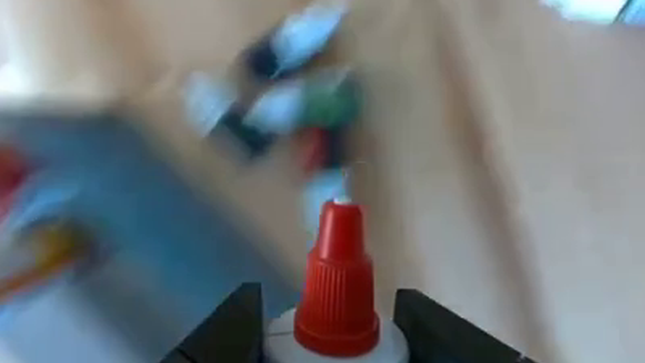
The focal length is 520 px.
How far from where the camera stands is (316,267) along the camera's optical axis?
0.084 metres

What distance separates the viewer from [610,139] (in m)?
0.206

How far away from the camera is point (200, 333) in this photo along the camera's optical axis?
7.9cm

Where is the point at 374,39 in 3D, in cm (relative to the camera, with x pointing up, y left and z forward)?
(5.8, -2.1, 22.3)

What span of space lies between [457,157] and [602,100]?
56mm

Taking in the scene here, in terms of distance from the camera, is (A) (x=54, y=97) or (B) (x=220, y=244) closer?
(B) (x=220, y=244)

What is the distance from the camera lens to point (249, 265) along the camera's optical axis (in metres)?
0.254

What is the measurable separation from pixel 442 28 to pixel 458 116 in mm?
36

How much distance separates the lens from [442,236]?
231 millimetres

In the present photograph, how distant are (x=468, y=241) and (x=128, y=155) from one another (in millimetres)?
164

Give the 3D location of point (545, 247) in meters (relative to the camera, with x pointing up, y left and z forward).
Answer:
(-0.028, -0.093, 0.220)

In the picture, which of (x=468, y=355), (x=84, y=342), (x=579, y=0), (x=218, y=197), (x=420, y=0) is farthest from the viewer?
(x=84, y=342)

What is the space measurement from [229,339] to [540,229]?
17.6 cm

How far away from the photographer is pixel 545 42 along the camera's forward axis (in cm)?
20.6

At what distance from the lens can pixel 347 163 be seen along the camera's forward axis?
0.755ft

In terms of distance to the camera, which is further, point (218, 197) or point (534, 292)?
point (218, 197)

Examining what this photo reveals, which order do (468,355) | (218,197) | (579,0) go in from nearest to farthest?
(468,355)
(579,0)
(218,197)

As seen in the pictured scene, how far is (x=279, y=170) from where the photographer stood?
246 mm

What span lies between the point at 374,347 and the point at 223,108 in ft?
0.546

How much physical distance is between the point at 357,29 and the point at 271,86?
43 mm

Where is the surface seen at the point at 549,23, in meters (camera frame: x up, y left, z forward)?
(0.059, -0.084, 0.204)

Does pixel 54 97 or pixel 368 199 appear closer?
pixel 368 199

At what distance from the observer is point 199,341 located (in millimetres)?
76
